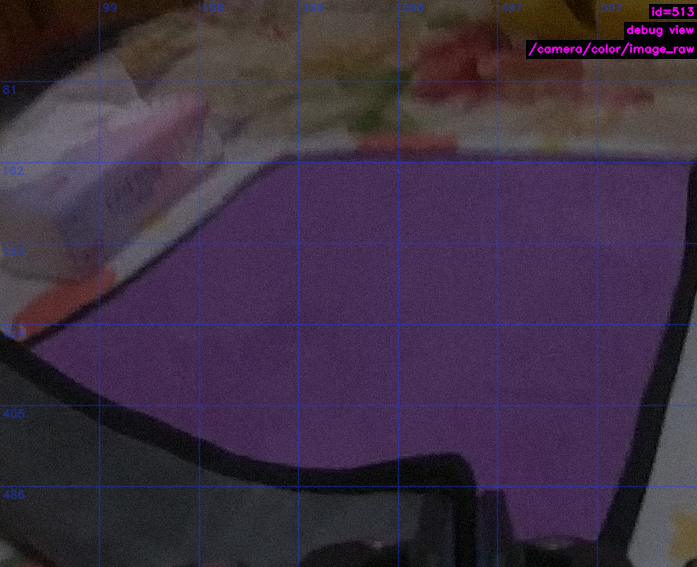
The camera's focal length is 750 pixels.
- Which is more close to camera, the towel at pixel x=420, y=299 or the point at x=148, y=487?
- The point at x=148, y=487.
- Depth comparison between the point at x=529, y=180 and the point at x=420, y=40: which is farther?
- The point at x=420, y=40.
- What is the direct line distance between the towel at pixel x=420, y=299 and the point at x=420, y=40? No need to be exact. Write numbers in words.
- Fifty centimetres.
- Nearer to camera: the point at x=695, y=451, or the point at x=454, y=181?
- The point at x=695, y=451.
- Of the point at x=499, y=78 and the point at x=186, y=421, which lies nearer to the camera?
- The point at x=186, y=421.
